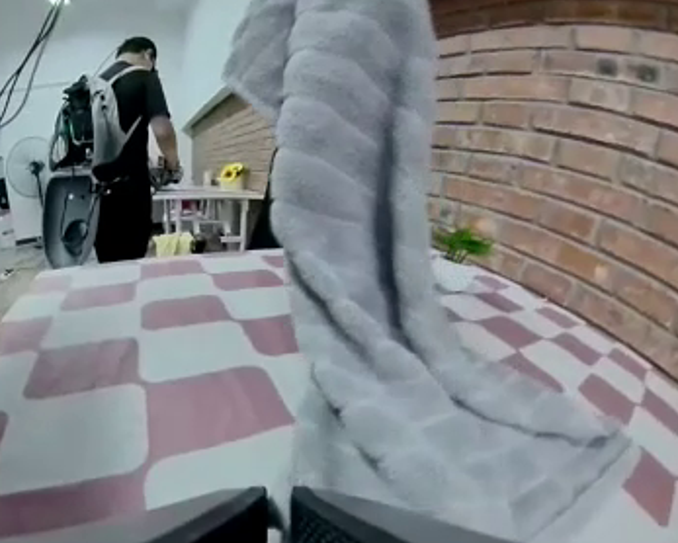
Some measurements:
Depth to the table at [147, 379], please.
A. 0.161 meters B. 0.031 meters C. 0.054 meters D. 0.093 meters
A.
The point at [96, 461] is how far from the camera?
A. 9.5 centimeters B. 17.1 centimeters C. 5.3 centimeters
A.
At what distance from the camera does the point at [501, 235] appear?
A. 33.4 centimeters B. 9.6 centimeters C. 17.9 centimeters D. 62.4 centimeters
D.
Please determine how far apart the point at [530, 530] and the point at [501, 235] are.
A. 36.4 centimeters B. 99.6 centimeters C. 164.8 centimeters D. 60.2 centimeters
D.
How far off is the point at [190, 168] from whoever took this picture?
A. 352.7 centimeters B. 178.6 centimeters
A.
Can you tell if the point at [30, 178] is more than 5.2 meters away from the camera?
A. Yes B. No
B.
